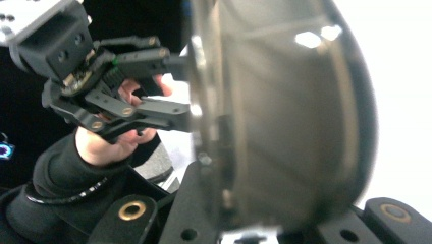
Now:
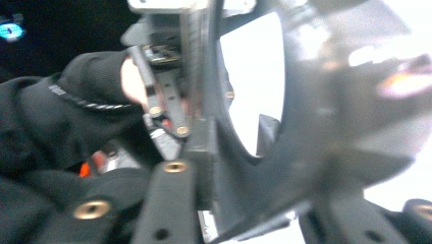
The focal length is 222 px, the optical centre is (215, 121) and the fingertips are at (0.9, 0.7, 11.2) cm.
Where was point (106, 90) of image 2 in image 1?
[79, 179]
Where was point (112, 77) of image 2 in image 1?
[78, 165]
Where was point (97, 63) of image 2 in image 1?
[59, 160]
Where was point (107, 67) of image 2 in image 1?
[68, 160]
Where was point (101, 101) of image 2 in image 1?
[80, 189]
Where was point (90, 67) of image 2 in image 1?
[53, 168]
